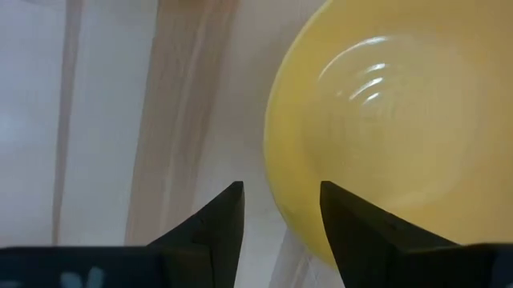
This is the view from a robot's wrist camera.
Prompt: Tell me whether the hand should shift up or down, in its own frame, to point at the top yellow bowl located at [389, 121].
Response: It's up in the gripper's frame.

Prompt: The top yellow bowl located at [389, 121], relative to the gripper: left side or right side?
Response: Right, that's it.

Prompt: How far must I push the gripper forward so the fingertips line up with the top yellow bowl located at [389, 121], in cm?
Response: Roughly 2.8 centimetres ahead of the tips.

